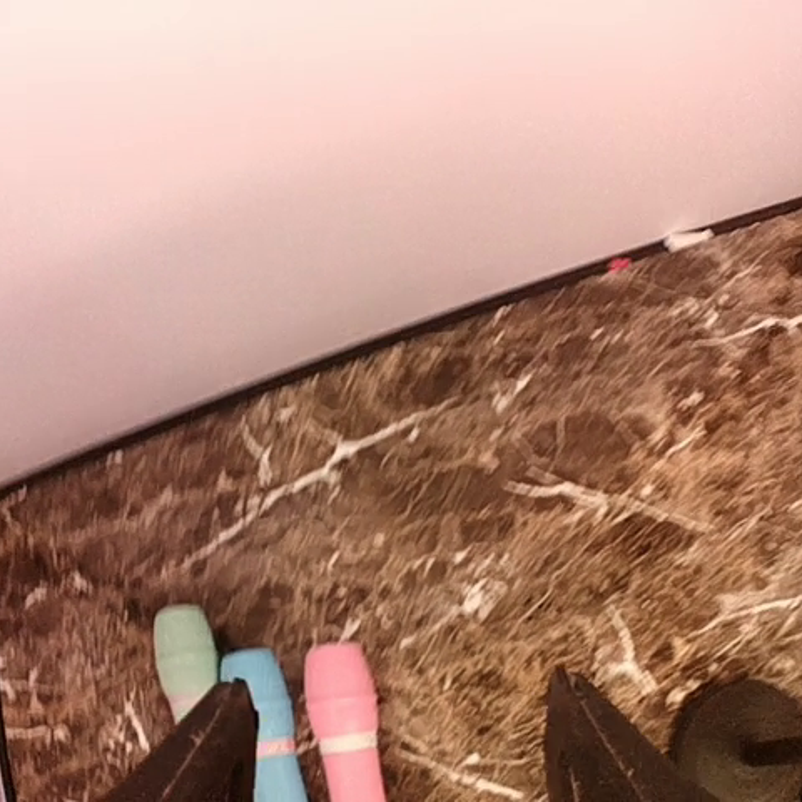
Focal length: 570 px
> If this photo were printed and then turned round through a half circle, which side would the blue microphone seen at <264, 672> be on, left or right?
Right.
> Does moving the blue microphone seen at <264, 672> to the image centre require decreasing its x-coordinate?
No.
